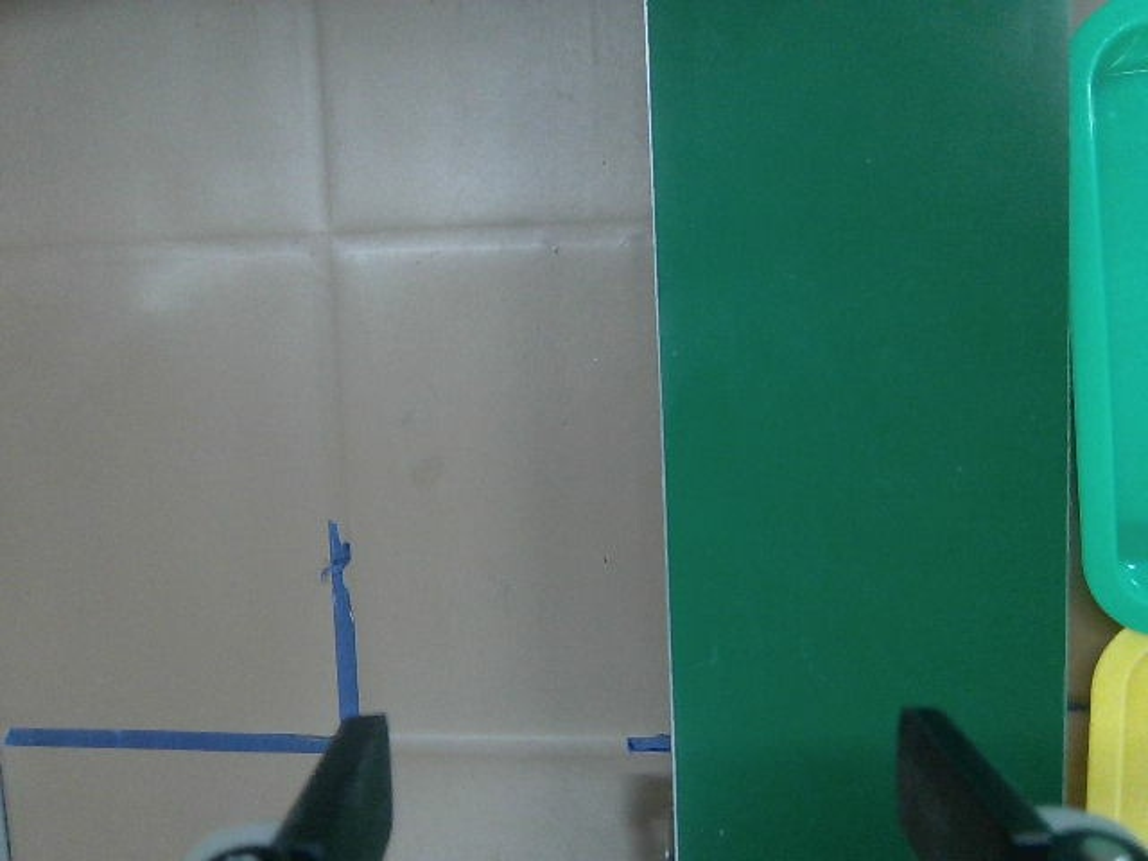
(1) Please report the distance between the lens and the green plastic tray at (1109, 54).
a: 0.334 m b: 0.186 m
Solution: a: 0.334 m
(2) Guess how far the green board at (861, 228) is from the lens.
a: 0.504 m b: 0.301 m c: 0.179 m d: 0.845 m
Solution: b: 0.301 m
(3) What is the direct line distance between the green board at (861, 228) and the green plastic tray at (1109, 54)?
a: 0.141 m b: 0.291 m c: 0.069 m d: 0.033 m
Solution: a: 0.141 m
